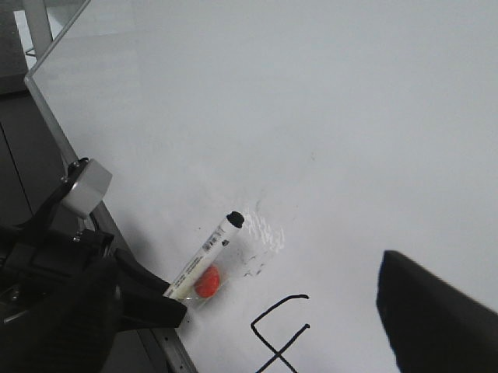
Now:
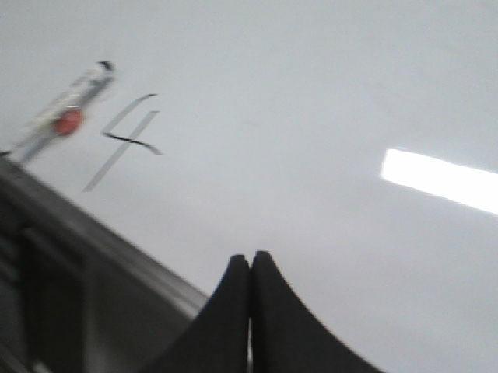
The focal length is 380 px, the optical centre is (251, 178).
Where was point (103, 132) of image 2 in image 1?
[252, 326]
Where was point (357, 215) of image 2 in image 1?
out of view
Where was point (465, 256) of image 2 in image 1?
out of view
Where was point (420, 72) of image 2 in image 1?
out of view
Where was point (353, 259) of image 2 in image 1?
out of view
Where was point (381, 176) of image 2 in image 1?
out of view
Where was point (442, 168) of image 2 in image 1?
out of view
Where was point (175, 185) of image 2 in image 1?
out of view
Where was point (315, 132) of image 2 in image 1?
out of view
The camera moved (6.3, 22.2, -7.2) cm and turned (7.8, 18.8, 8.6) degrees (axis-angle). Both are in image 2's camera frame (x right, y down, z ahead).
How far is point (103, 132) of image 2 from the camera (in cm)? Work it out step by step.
Match in image 1: (252, 326)
Lens distortion: small
Without the rotation = (252, 326) rotated by (-7.8, -18.8, -8.6) degrees = (148, 406)
Parallax in y = 406 − 132 = 274 px
Pixels from centre = 406 − 178 = 228 px
Depth = (focal length × move down − pixels from centre × move ahead) / parallax = (380 × 22.2 − 228 × (-7.2)) / 274 = (8436 − (-1641.6)) / 274 = 10077.6 / 274 = 36.8 cm
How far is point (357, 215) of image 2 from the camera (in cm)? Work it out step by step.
Match in image 1: out of view, so can't triangulate
Estimated depth ≈ 26.1 cm
